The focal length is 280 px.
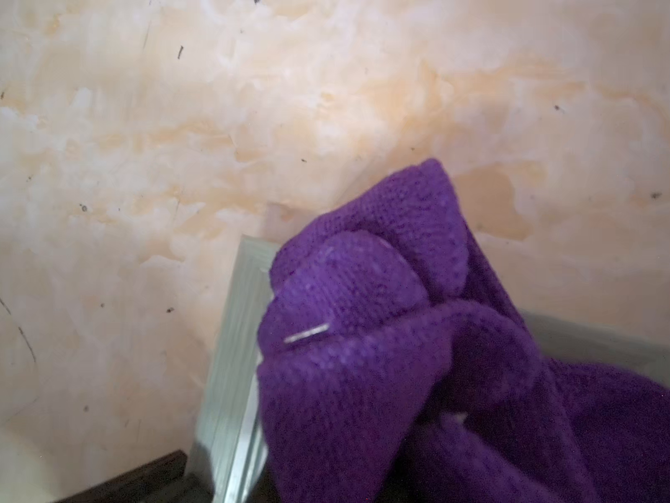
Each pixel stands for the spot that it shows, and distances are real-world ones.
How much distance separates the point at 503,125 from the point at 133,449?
214mm

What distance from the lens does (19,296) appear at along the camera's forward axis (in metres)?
0.151

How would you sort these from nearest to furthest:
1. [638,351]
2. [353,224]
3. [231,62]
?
[353,224]
[638,351]
[231,62]

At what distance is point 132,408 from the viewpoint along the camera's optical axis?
13.3 cm

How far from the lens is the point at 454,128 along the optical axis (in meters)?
0.119

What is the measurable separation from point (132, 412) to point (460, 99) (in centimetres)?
20.1

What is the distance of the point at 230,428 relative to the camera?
0.120 m

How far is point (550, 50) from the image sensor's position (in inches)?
4.57

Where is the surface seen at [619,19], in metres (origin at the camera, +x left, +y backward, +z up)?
(-0.110, -0.113, 0.084)

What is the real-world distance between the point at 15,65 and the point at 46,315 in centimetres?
15.1

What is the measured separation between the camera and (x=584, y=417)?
95 mm

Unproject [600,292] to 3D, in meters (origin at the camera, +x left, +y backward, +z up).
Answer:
(-0.095, -0.106, -0.014)

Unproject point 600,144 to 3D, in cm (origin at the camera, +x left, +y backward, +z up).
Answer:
(-10.0, -11.0, 3.7)

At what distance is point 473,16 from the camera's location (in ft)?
0.399

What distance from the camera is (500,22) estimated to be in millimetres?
120

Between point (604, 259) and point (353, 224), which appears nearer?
point (353, 224)

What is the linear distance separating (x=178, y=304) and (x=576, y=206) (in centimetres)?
17.3

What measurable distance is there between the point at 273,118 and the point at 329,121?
0.092 ft

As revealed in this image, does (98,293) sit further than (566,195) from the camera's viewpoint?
Yes

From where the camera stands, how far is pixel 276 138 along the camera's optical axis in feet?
0.432

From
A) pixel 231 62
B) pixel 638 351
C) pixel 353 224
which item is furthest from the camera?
pixel 231 62

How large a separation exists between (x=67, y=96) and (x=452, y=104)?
0.213 metres

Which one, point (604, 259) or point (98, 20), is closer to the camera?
point (604, 259)
